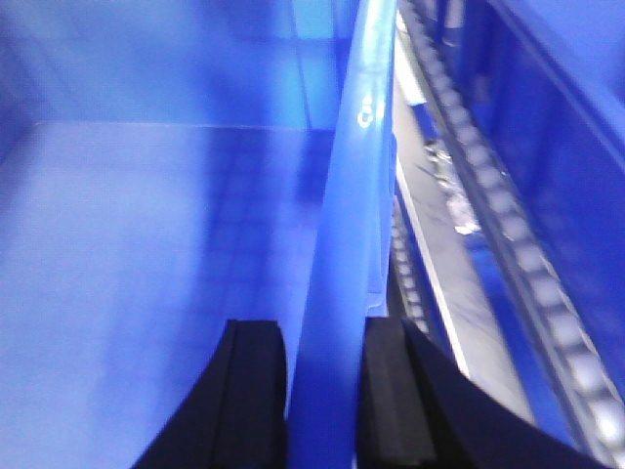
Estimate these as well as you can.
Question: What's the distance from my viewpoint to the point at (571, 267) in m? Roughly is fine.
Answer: 0.38

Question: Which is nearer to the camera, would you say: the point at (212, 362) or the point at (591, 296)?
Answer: point at (212, 362)

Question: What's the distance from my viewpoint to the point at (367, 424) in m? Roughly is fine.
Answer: 0.08

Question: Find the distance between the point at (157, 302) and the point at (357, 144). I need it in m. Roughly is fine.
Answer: 0.21

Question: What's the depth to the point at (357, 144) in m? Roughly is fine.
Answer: 0.14

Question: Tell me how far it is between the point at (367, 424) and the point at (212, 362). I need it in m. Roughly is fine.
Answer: 0.03

